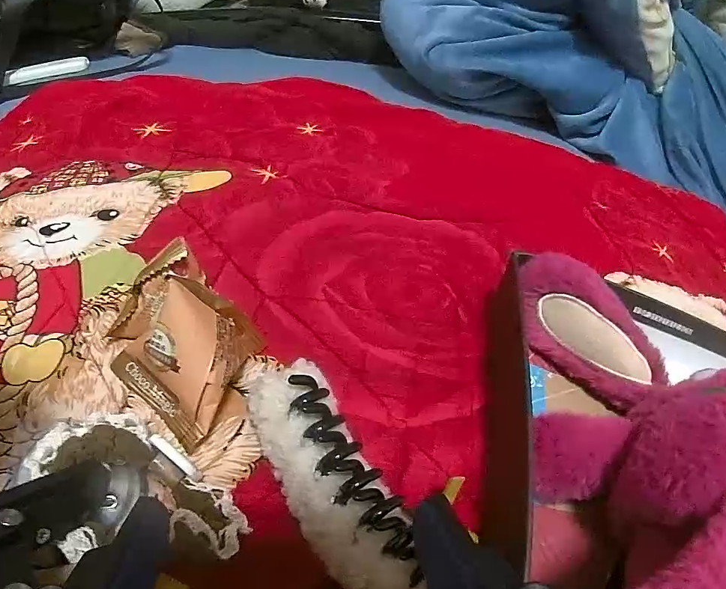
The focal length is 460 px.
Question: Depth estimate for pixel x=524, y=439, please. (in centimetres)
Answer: 14.6

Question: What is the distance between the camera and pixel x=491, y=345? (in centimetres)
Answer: 22.6

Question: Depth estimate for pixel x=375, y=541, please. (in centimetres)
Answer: 12.0

